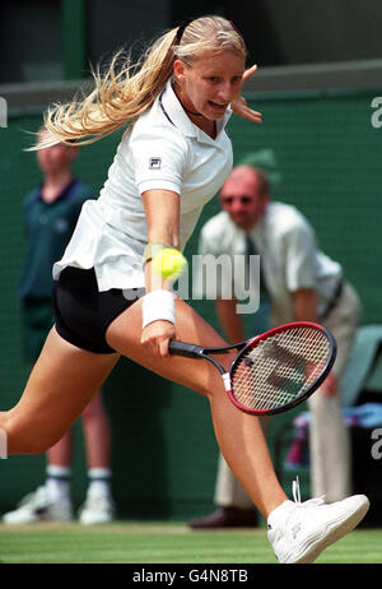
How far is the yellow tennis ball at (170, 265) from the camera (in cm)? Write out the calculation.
Opposite edges: (153, 263), (187, 263)
Physical span ≈ 8.6 cm
Span in the image = 187 - 153 = 34 px
Focal length ≈ 2600 px
Distance from the camera = focal length · physical span / span in the image = 2600 · 8.6 / 34 = 657.6 cm
